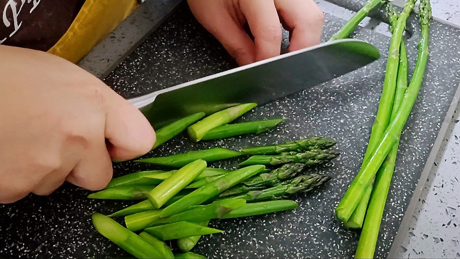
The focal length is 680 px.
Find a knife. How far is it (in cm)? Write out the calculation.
Pixel: (257, 81)
Endpoints: (142, 111), (377, 49)
Size in pixels = sqrt((377 - 142)**2 + (111 - 49)**2) = 243 px
Actual size ~ 18.1 cm
Depth = focal length * actual size / size in pixels = 680 * 18.1 / 243 = 50.7 cm
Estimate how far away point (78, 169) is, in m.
0.437
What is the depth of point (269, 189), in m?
0.469
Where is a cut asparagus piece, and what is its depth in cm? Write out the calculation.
Pixel: (192, 157)
Endpoints: (135, 160), (243, 153)
Size in pixels = sqrt((243 - 135)**2 + (160 - 153)**2) = 108 px
Actual size ~ 7.6 cm
Depth = focal length * actual size / size in pixels = 680 * 7.6 / 108 = 47.9 cm
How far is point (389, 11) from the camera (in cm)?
58.2
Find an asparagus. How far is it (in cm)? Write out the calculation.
Pixel: (397, 102)
Endpoints: (360, 228), (393, 6)
Size in pixels = sqrt((393 - 360)**2 + (228 - 6)**2) = 224 px
Actual size ~ 17.1 cm
Depth = focal length * actual size / size in pixels = 680 * 17.1 / 224 = 51.9 cm
